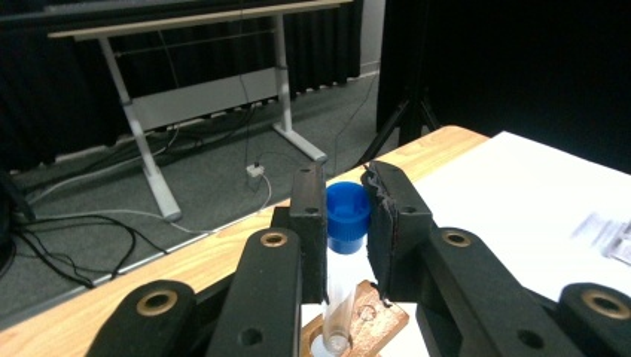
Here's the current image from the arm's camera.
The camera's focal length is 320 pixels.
Which lies at a shorter distance from the camera: the surface at (x=337, y=216) or the surface at (x=148, y=72)?
(A) the surface at (x=148, y=72) (B) the surface at (x=337, y=216)
B
Which lies at a shorter distance from the camera: the surface at (x=282, y=142) or the surface at (x=113, y=72)?
(A) the surface at (x=282, y=142) (B) the surface at (x=113, y=72)
B
Which lies at a shorter distance from the camera: the surface at (x=170, y=155) or the surface at (x=225, y=225)?
(A) the surface at (x=170, y=155) (B) the surface at (x=225, y=225)
B
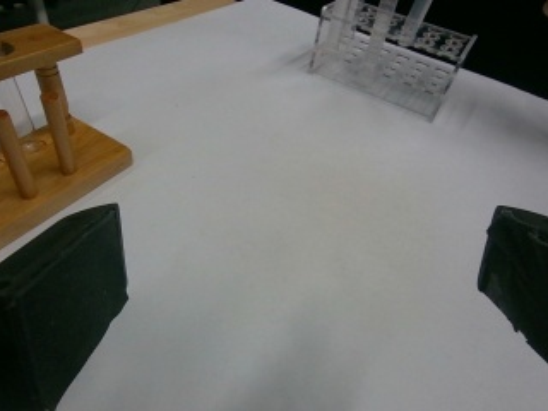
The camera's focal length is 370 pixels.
Which lies at a shorter distance from the camera: the surface at (x=132, y=355) or the surface at (x=521, y=266)?
(A) the surface at (x=521, y=266) (B) the surface at (x=132, y=355)
A
Which lies at a shorter distance from the camera: the surface at (x=372, y=225) or the surface at (x=339, y=124)?
(A) the surface at (x=339, y=124) (B) the surface at (x=372, y=225)
B
Which lies at a shorter distance from the camera: the surface at (x=333, y=252) or the surface at (x=113, y=93)?
(A) the surface at (x=113, y=93) (B) the surface at (x=333, y=252)
B
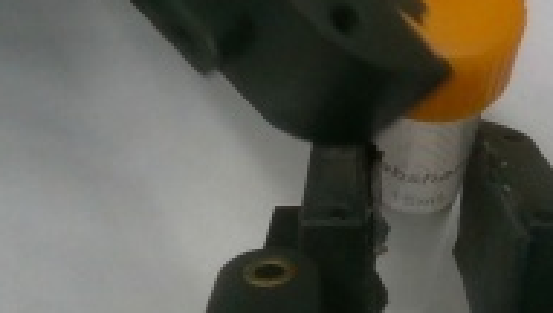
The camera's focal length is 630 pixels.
Which lies at a shorter distance from the camera: the surface at (x=241, y=299) or the surface at (x=76, y=172)?
(A) the surface at (x=241, y=299) (B) the surface at (x=76, y=172)
A
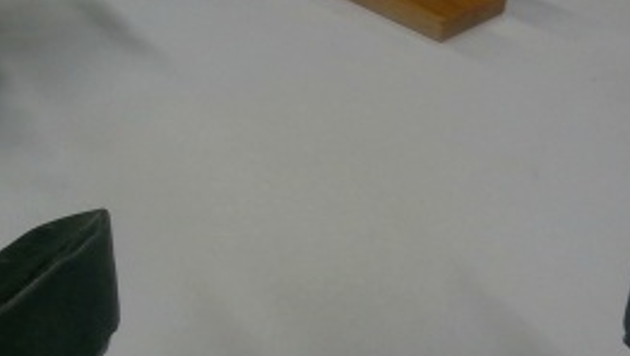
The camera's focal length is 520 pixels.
Which lies at a shorter distance from the camera: the surface at (x=174, y=294) or the surface at (x=453, y=20)?
(A) the surface at (x=453, y=20) (B) the surface at (x=174, y=294)
B
